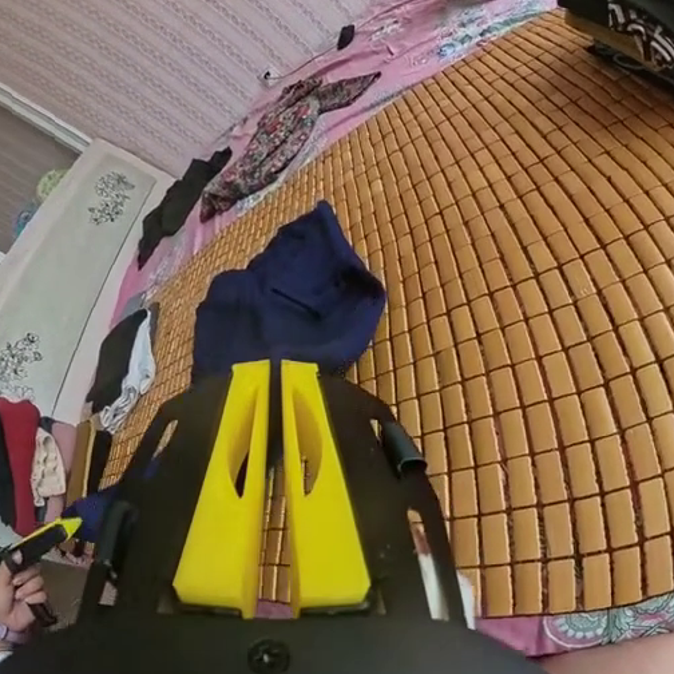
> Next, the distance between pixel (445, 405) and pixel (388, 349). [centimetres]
9.2 centimeters
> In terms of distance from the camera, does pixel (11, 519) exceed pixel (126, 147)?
No
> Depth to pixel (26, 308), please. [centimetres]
102.1 centimeters
